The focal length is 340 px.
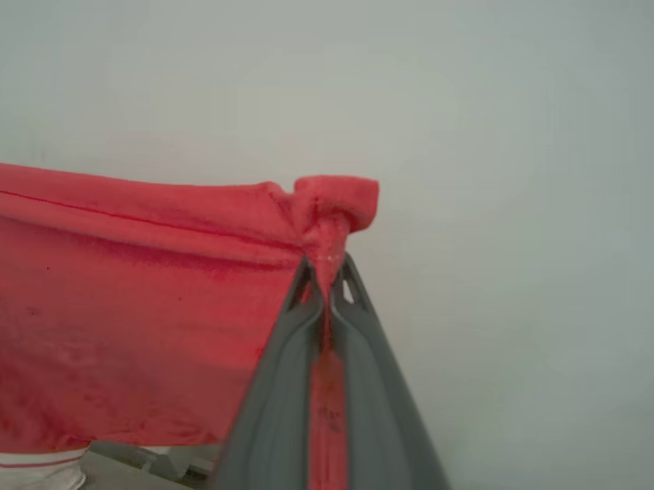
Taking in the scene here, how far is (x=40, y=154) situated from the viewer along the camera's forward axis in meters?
0.275

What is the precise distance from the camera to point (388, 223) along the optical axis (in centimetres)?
24.0

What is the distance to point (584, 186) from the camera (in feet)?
0.678

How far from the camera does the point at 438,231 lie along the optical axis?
0.770 feet

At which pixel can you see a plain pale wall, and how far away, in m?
(570, 204), 0.210 m

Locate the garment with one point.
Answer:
[92, 285]

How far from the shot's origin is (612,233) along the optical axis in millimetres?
210

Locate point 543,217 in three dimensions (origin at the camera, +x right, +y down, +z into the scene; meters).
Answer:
(0.142, -0.018, 0.215)

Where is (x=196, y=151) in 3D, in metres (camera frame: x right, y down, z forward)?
(-0.096, -0.070, 0.243)

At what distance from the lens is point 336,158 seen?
22.9 cm

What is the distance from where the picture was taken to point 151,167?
25.8 cm

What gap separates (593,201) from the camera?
0.207m
